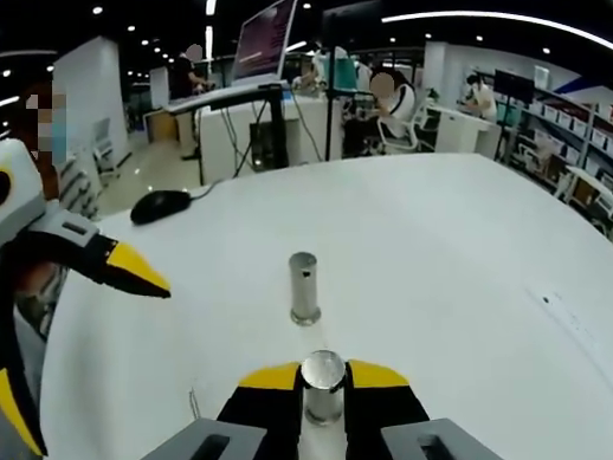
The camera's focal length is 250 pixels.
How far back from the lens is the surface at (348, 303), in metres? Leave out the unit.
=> 0.223
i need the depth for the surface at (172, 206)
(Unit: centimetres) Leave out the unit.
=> 36.9
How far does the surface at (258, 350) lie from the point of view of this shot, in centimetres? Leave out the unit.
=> 18.3
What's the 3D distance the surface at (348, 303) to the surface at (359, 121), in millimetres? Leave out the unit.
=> 2198
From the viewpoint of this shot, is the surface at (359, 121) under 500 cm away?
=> yep
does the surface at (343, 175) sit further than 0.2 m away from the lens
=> yep
